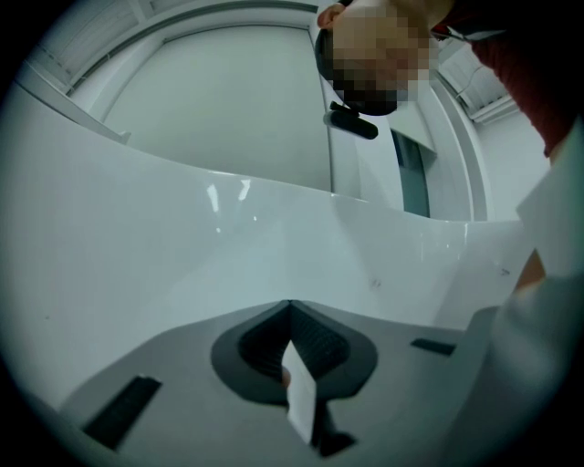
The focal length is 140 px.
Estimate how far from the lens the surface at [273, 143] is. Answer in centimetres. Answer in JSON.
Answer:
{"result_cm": 53.0}
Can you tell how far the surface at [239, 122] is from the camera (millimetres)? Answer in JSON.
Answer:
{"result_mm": 502}
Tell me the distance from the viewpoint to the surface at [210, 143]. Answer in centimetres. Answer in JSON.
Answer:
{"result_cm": 47.0}
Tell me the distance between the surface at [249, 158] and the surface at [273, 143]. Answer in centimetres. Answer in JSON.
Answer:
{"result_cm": 12.5}
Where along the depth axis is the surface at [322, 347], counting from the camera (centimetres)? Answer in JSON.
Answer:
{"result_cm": 7.0}
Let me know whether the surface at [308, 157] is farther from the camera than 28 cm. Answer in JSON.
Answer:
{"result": true}
